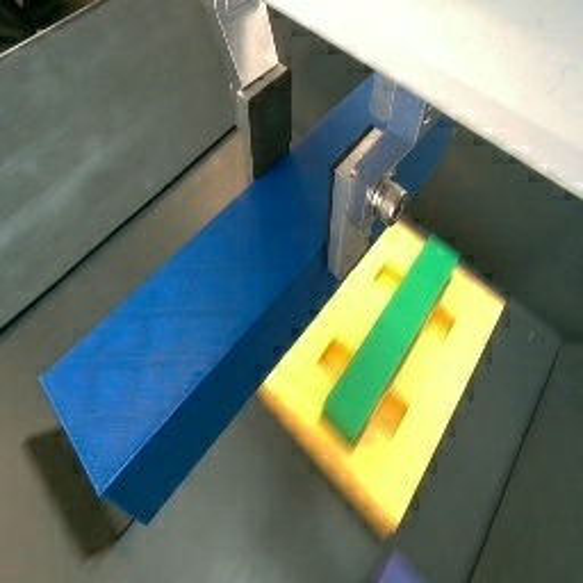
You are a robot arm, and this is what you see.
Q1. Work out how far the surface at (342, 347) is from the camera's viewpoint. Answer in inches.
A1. Roughly 15.3 in from the viewpoint.

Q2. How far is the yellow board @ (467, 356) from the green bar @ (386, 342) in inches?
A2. About 3.8 in apart.

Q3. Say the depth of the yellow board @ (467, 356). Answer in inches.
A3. Roughly 14.7 in from the viewpoint.

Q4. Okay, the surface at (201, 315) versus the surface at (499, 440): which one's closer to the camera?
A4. The surface at (201, 315), by the look of it.

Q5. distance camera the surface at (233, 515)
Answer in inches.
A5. Estimated at 14.3 in.

